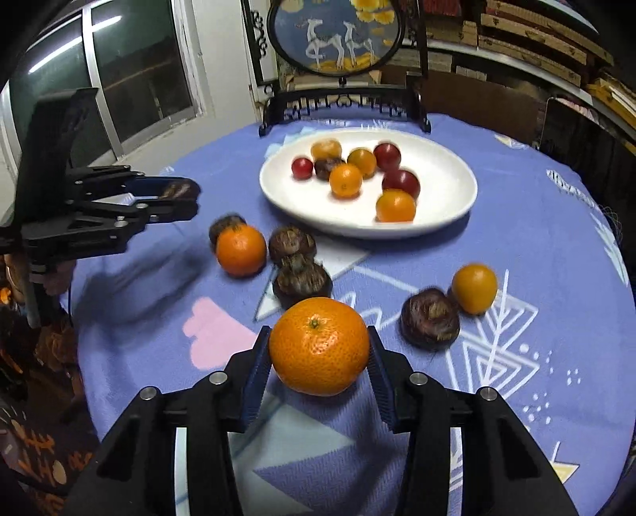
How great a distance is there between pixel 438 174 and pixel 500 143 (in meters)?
0.353

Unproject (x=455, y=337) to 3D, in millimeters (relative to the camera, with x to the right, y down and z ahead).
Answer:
(86, 43, 134)

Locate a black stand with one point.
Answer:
(338, 40)

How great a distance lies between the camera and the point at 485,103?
0.722m

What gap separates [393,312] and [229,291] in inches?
5.24

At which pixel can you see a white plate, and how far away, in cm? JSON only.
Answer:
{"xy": [445, 190], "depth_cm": 25.2}

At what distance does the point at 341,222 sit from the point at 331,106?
1.547 ft

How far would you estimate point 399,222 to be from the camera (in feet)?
0.652

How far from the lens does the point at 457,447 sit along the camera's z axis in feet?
0.320

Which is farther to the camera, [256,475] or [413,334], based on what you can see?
[413,334]

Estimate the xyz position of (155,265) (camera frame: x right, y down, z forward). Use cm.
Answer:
(-18.4, -0.5, 23.1)

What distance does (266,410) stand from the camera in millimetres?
130

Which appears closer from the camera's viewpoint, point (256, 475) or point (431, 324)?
point (256, 475)

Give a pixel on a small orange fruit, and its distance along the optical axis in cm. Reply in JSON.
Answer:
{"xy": [474, 287], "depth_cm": 14.4}

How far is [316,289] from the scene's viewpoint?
0.547 ft

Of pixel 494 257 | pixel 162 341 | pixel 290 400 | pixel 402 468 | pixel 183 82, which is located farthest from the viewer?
pixel 183 82

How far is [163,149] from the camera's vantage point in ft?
3.312

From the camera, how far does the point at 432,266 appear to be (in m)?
0.193

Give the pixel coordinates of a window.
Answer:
(131, 71)

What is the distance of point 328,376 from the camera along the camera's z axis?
8.9cm

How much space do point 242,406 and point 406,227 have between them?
6.44 inches

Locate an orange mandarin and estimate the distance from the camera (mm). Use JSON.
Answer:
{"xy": [318, 345], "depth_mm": 91}
